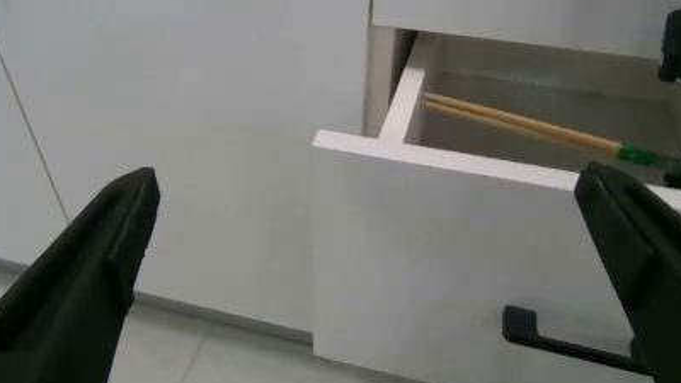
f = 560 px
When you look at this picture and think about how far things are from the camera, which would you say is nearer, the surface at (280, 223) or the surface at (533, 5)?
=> the surface at (533, 5)
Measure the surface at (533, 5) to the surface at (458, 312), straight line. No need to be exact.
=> 23 centimetres
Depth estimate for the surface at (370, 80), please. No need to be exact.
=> 49 centimetres
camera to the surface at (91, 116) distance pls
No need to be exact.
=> 59 centimetres
